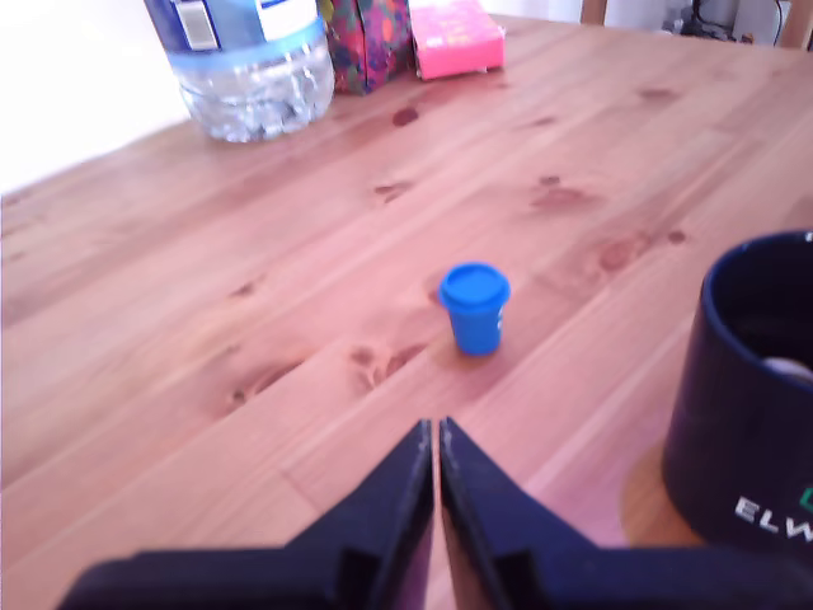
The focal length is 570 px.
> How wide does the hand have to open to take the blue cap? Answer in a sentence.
I'd put it at 3.4 cm.
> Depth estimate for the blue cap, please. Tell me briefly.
Estimated at 28.8 cm.
